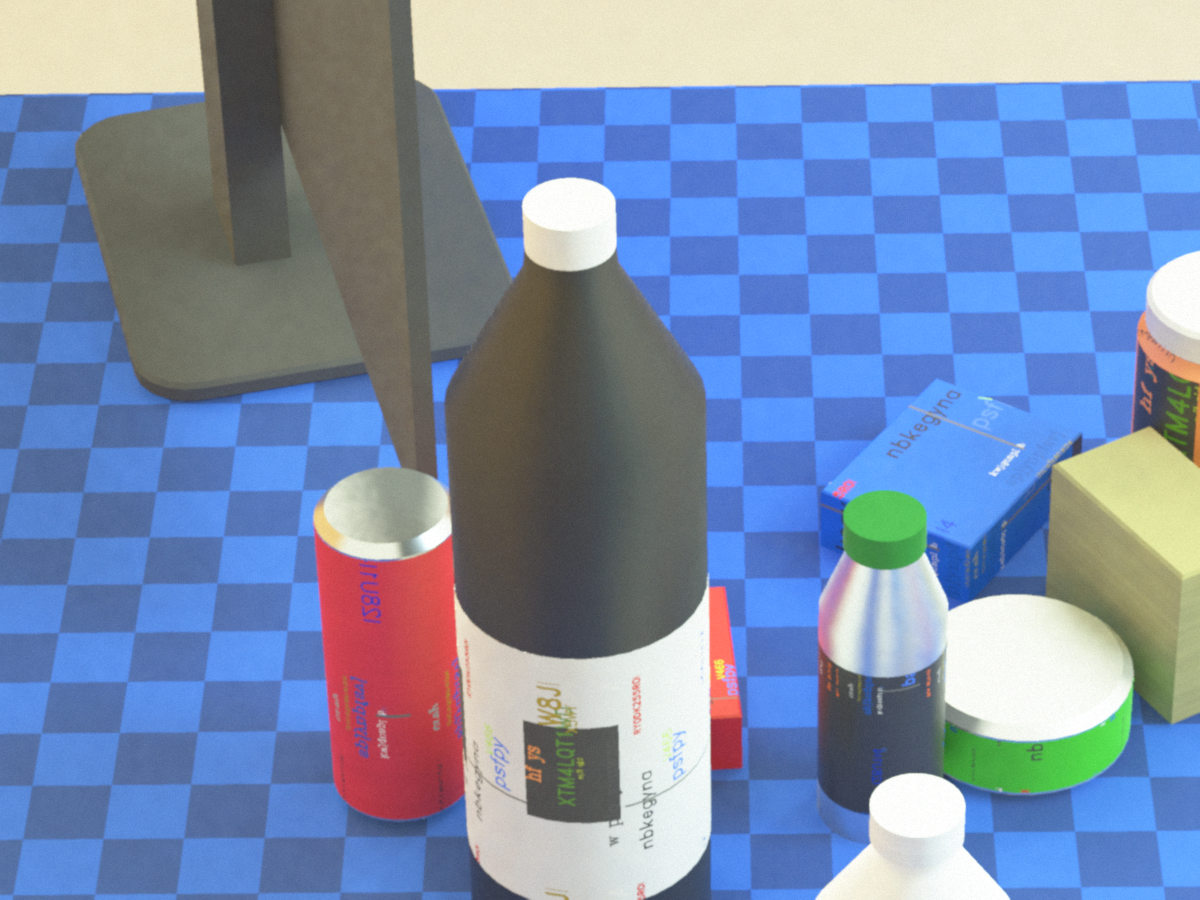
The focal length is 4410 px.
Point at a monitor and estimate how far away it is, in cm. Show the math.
Location: (250, 233)
Opposite edges: (113, 296), (477, 195)
Size in the image = √((477 − 113)² + (296 − 195)²) = 378 px
Physical size ≈ 17.3 cm
Depth = focal length × physical size ÷ size in the image = 4410 × 17.3 ÷ 378 = 201.8 cm
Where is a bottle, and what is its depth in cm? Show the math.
Location: (581, 577)
Opposite edges: (452, 541), (707, 538)
Size in the image = √((707 − 452)² + (541 − 538)²) = 255 px
Physical size ≈ 8.7 cm
Depth = focal length × physical size ÷ size in the image = 4410 × 8.7 ÷ 255 = 150.5 cm
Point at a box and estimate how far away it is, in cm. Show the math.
Location: (960, 480)
Opposite edges: (860, 453), (1042, 525)
Size in the image = √((1042 − 860)² + (525 − 453)²) = 196 px
Physical size ≈ 7.9 cm
Depth = focal length × physical size ÷ size in the image = 4410 × 7.9 ÷ 196 = 177.8 cm
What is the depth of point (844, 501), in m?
1.762
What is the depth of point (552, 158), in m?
2.015
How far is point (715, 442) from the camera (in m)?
1.841
